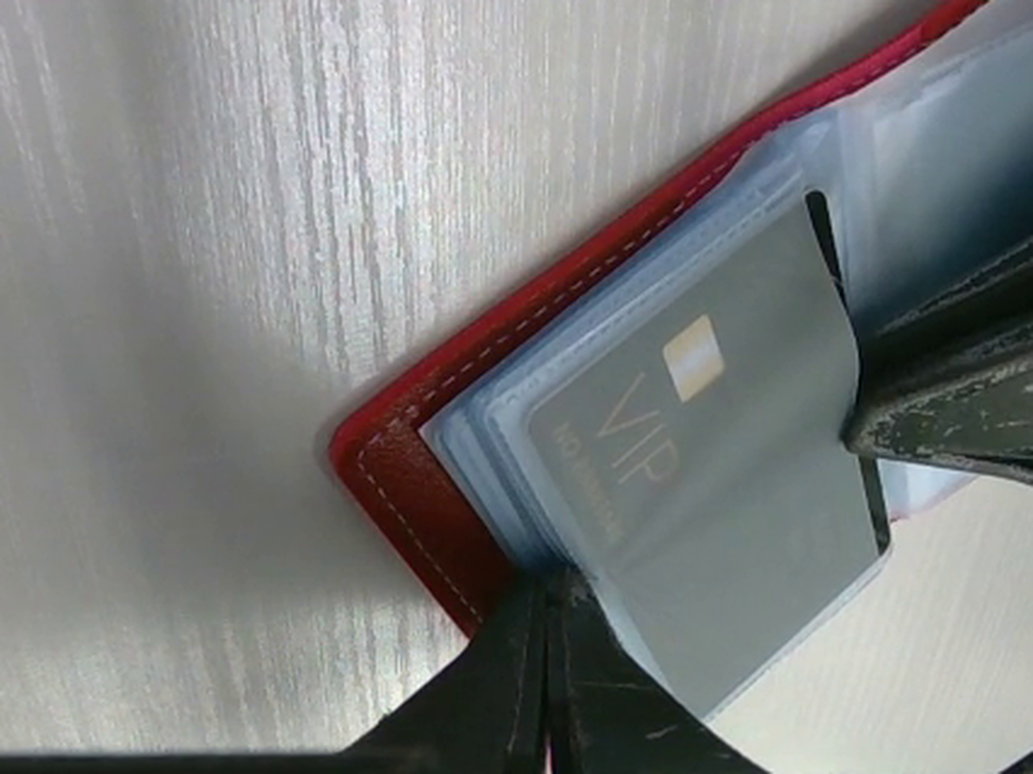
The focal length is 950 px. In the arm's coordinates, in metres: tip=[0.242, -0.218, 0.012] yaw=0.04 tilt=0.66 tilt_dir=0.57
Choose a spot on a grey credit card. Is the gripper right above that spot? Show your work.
Grey credit card: at (726, 513)
Spot straight below the gripper: (530, 578)
Gap right in the image ~ 0.029 m
Gap up in the image ~ 0.009 m
Image right, in the arm's axes = (cos(yaw), sin(yaw)) = (cos(0.04), sin(0.04)) = (0.999, 0.040)
Image up, in the arm's axes = (-sin(yaw), cos(yaw)) = (-0.040, 0.999)
Move = gap right * image right + gap up * image up = 0.029 * (0.999, 0.040) + 0.009 * (-0.040, 0.999) = (0.029, 0.010) m
New position = tip + move = (0.242, -0.218) + (0.029, 0.010) = (0.271, -0.208) m
Length of the move = sqrt(0.029**2 + 0.010**2) = 0.031 m
Lined up (within 0.02 m)? 0.031 >= 0.02, so no
